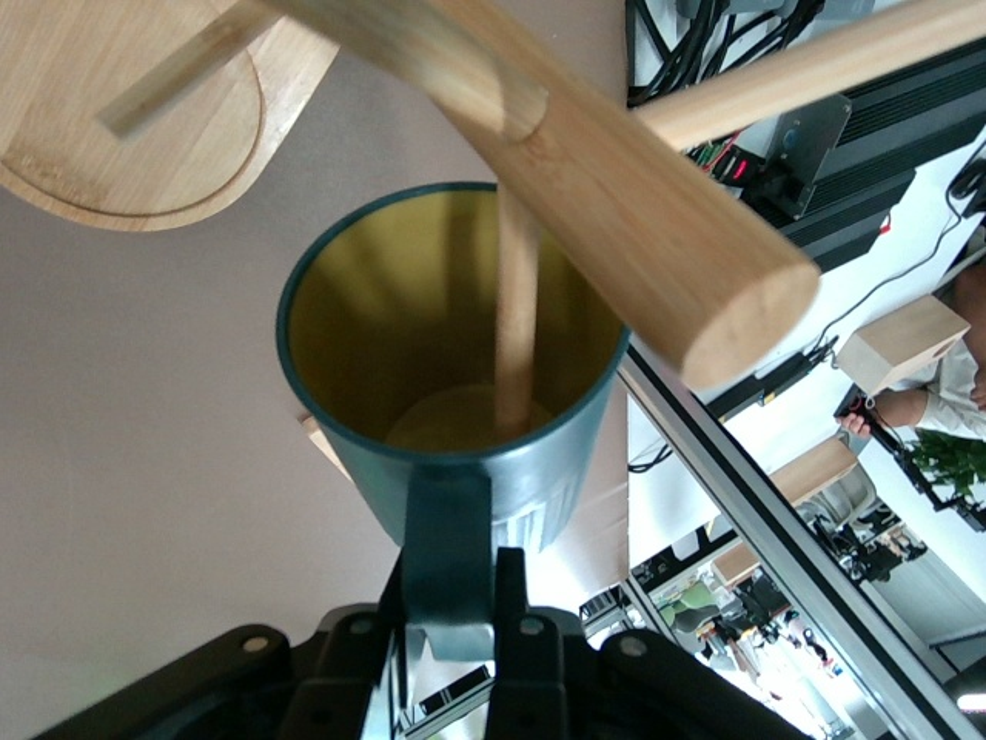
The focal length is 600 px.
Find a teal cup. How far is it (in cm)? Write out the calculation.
Pixel: (389, 301)
Edge pixels: (379, 199), (551, 542)
Span in the image = √((551 − 379)² + (542 − 199)²) = 384 px
True span ≈ 10.7 cm
Depth = focal length × true span ÷ span in the image = 600 × 10.7 ÷ 384 = 16.7 cm
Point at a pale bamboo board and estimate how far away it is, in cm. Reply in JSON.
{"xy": [73, 54], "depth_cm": 25.4}
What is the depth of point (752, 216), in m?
0.083
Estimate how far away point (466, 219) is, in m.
0.168
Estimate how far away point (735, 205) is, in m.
0.084
